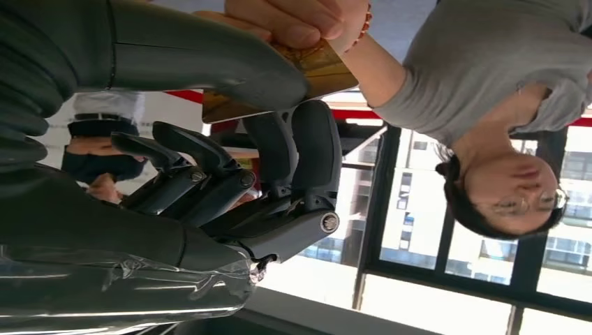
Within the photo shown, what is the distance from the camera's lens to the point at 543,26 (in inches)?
19.12

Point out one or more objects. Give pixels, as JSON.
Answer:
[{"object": "golden card", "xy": [320, 68]}]

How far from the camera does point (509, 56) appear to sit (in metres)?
0.50

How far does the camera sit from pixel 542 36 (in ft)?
1.59

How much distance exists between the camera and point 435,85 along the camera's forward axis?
0.53 metres

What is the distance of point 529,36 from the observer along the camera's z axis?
1.592ft

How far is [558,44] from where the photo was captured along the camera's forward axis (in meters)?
0.48
